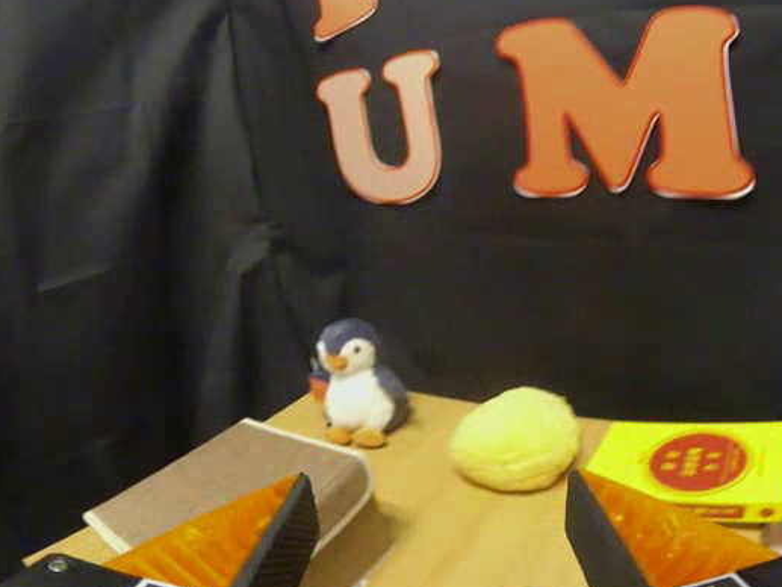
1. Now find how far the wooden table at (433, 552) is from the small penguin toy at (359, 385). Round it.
Around 34 centimetres, point to point.
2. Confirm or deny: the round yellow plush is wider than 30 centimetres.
No
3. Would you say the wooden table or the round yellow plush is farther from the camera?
That would be the round yellow plush.
